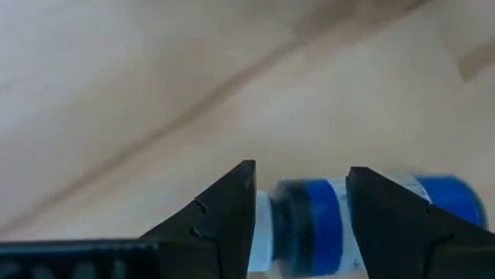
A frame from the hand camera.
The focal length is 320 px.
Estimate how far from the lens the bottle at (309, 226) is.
0.108 m
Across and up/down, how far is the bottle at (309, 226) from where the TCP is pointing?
0.001 m right, 0.015 m down
